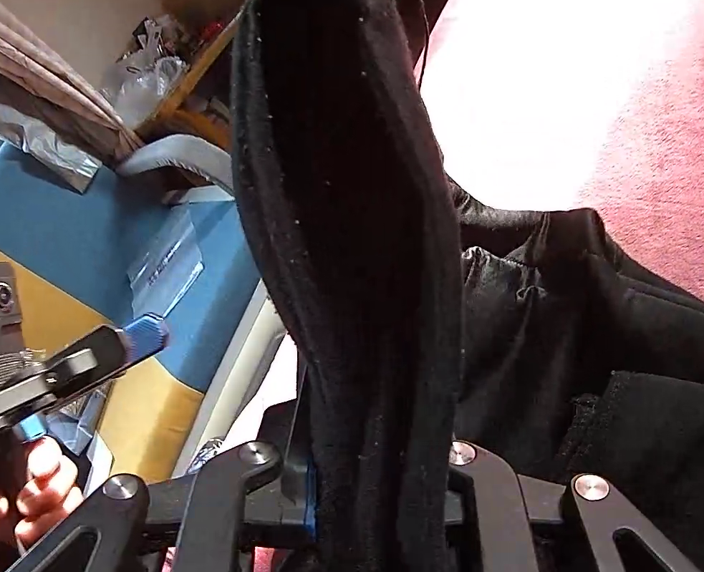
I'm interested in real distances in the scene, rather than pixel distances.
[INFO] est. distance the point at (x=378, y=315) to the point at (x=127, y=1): 2.026 m
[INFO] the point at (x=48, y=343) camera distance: 1.140 m
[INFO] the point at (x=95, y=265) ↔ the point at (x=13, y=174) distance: 0.420 m
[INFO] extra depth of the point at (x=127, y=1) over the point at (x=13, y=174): 0.335 m
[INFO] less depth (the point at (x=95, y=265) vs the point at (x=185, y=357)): the point at (x=185, y=357)
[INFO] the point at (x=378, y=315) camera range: 0.075 m
